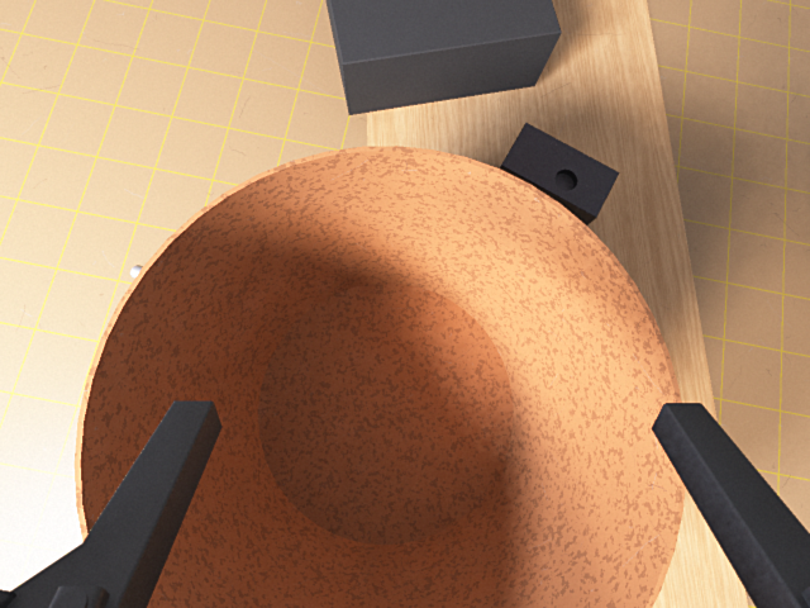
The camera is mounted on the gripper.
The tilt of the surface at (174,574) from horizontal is 87°.
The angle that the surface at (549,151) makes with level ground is 0°.
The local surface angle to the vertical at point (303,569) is 14°.
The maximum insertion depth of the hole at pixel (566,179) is 0.5cm.
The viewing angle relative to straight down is 11°.
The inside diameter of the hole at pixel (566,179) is 1.4cm.
